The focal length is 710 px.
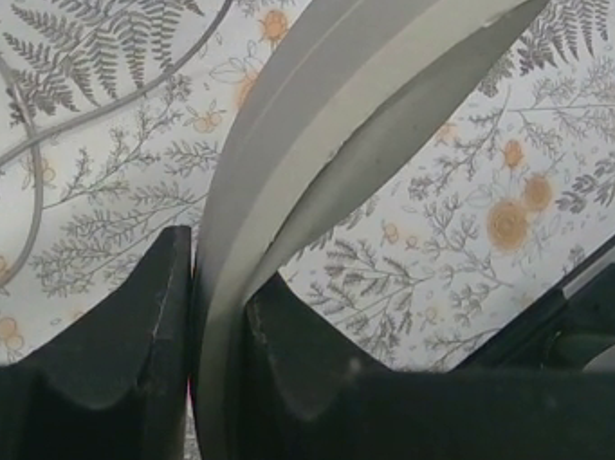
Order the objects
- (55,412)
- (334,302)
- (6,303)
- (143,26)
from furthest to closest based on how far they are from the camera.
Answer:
(334,302)
(143,26)
(6,303)
(55,412)

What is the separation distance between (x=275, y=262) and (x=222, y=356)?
1.7cm

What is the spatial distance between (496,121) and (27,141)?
1.160ft

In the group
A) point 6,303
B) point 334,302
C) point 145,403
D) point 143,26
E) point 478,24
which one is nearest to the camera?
point 145,403

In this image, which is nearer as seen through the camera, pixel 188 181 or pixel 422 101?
pixel 422 101

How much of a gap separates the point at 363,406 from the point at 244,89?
0.43 m

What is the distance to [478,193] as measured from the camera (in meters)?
0.56

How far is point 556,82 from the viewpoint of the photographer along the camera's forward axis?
594mm

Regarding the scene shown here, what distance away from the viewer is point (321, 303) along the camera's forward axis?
1.614ft

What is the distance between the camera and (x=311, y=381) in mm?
76

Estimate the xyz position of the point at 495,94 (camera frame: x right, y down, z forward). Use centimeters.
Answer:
(14.4, -10.6, 56.3)

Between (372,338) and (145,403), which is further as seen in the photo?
(372,338)

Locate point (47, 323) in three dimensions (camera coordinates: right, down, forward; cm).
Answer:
(-15.1, 5.5, 40.3)

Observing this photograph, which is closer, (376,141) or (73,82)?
(376,141)

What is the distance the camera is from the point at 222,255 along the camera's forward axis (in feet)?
0.35

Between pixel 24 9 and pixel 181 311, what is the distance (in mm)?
347

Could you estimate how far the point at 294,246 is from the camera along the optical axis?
0.11 meters

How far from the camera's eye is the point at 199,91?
1.456ft

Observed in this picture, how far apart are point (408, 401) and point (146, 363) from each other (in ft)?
0.17

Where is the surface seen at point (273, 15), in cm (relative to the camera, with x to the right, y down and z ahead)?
(-2.3, -14.5, 46.8)

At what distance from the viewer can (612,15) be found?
62.5 cm

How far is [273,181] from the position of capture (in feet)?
0.33

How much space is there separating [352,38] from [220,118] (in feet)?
1.19
